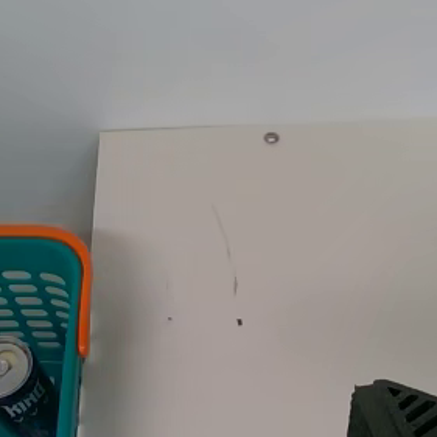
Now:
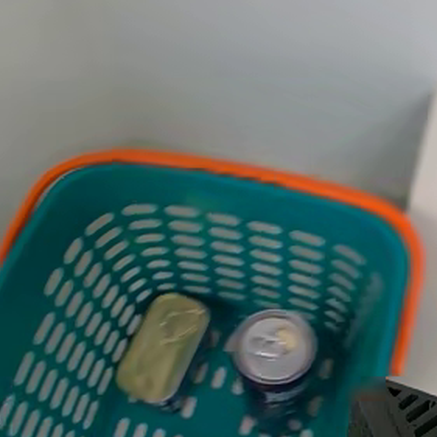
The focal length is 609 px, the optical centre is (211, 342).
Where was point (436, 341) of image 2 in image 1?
[134, 326]
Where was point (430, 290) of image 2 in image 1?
[122, 289]
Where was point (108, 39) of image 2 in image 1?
out of view
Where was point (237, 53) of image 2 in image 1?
out of view
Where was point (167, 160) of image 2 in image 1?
out of view
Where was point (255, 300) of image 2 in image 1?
hidden
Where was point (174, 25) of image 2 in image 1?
out of view
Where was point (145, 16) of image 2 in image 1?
out of view
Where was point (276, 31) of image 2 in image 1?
out of view
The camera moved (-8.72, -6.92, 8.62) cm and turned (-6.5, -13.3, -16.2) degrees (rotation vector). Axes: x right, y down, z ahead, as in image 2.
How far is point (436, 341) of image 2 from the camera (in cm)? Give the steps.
In image 1: (134, 326)
Lens distortion: small
With the camera's turn undone = (134, 326) rotated by (6.5, 13.3, 16.2) degrees = (292, 256)
Parallax in x = 292 - 436 = -144 px
Pixels from centre = 292 - 211 = 81 px
Depth = (focal length * move right - pixels from centre * move ahead) / parallax = (609 * (-8.72) - 81 * 8.62) / (-144) = (-5310.48 - 698.22) / (-144) = -6008.7 / (-144) = 41.7 cm
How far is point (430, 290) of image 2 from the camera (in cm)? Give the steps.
In image 1: (122, 289)
Lens distortion: small
With the camera's turn undone = (122, 289) rotated by (6.5, 13.3, 16.2) degrees = (291, 216)
Parallax in x = 291 - 430 = -139 px
Pixels from centre = 291 - 211 = 80 px
Depth = (focal length * move right - pixels from centre * move ahead) / parallax = (609 * (-8.72) - 80 * 8.62) / (-139) = (-5310.48 - 689.6) / (-139) = -6000.08 / (-139) = 43.2 cm
